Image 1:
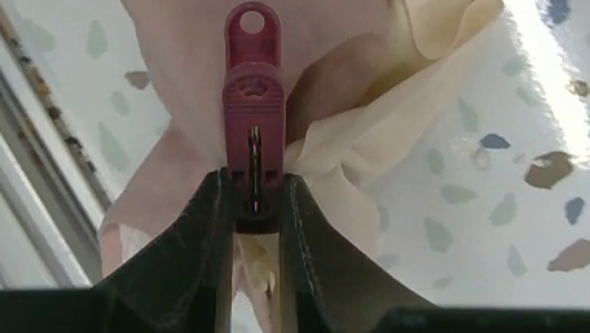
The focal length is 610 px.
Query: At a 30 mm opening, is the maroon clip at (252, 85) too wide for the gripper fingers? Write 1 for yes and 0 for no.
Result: 0
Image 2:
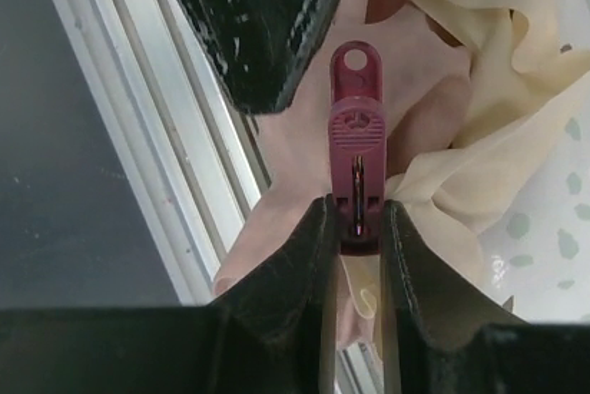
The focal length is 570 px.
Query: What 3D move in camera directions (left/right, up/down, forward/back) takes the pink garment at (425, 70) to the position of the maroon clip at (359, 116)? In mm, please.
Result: left: 20; down: 16; back: 42
